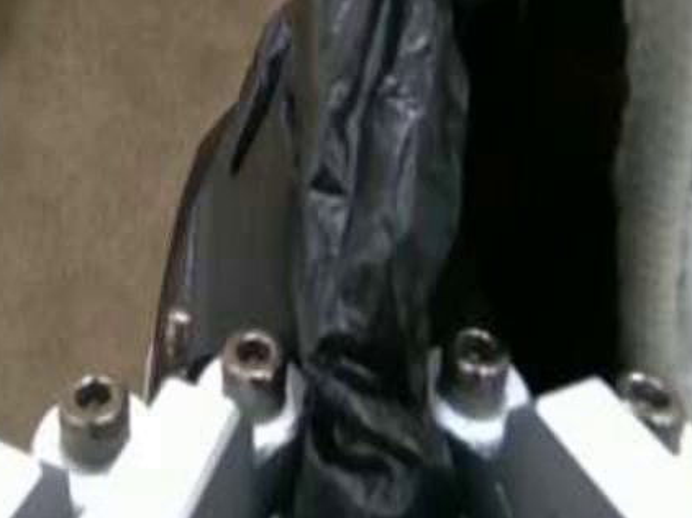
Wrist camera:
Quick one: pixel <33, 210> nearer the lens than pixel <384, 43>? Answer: Nope.
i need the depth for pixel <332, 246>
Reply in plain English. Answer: Maybe 3.9 inches.
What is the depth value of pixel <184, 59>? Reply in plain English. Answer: The camera is 37.7 inches from pixel <184, 59>.
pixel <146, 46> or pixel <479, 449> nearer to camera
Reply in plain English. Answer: Closer: pixel <479, 449>
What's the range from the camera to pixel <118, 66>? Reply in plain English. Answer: Maybe 36.1 inches.
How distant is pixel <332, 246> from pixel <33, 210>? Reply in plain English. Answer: It's about 29.6 inches.
